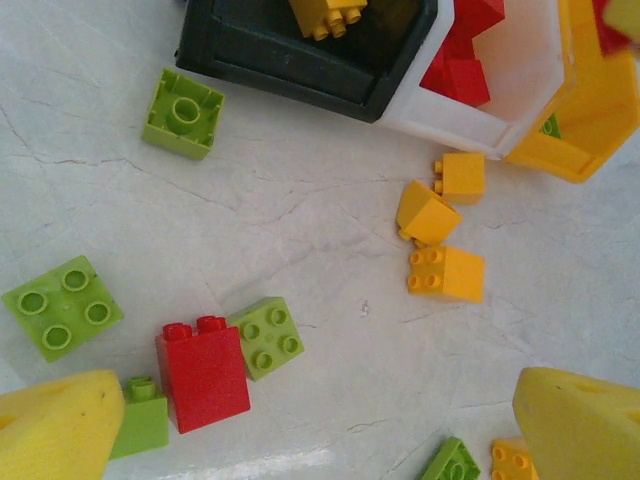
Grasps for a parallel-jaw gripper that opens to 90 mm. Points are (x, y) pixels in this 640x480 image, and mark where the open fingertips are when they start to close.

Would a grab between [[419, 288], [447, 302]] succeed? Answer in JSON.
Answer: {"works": false, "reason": "too_narrow"}

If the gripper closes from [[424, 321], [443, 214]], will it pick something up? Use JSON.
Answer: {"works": false, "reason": "blocked"}

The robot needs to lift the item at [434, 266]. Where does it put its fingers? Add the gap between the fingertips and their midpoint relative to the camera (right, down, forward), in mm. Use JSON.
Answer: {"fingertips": [[431, 315], [436, 238]], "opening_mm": 54, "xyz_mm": [85, 25, 277]}

